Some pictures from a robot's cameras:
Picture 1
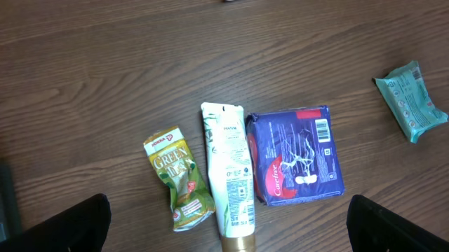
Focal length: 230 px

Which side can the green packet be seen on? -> right
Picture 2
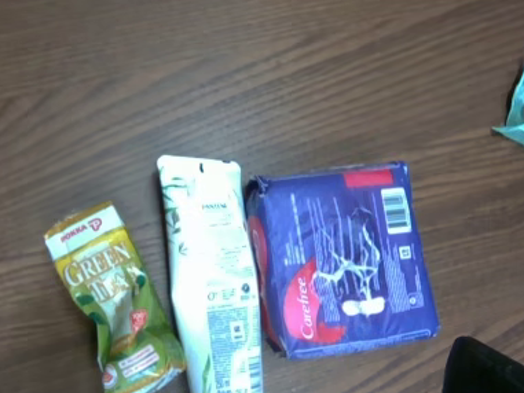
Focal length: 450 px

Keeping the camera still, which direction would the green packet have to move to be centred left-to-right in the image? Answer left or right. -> right
